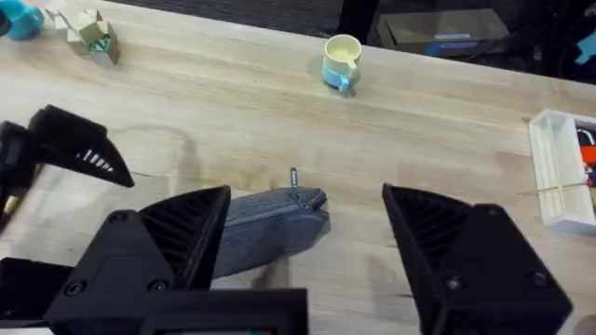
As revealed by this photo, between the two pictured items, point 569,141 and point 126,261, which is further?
point 569,141

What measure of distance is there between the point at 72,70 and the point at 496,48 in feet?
6.49

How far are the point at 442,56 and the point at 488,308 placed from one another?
1904 millimetres

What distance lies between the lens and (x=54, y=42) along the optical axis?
56.6cm

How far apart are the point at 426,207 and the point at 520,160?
0.49 metres

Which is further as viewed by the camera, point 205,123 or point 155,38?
point 155,38

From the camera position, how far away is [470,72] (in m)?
0.62

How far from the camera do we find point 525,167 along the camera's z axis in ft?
1.77

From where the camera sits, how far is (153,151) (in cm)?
49.3

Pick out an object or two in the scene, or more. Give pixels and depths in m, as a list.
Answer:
- teal cup [17, 19]: 0.531 m
- white tray [563, 180]: 0.505 m
- bag [270, 229]: 0.375 m

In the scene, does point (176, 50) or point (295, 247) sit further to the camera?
point (176, 50)

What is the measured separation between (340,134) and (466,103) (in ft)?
0.77

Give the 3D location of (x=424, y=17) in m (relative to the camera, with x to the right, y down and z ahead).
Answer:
(0.644, -0.771, 1.796)

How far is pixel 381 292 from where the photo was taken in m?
0.43

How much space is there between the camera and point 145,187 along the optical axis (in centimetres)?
46.9

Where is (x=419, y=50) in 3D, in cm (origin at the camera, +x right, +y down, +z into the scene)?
(59.7, -57.2, 173.3)

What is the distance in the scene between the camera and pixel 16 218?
1.428 ft

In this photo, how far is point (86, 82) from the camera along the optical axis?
0.54 metres
